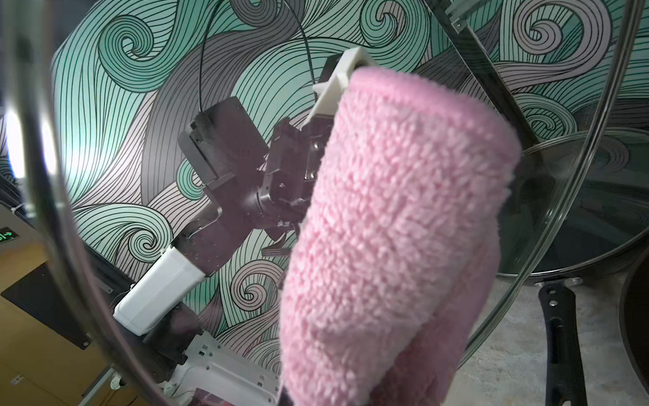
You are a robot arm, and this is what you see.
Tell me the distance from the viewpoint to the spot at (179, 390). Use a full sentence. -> Measured from the camera, the spot at (179, 390) is 37.8 centimetres away.
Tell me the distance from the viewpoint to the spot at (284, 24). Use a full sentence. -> Measured from the camera, the spot at (284, 24) is 62.1 centimetres away.
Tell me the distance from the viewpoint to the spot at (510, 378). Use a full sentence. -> Measured from the camera, the spot at (510, 378) is 38.0 centimetres away.
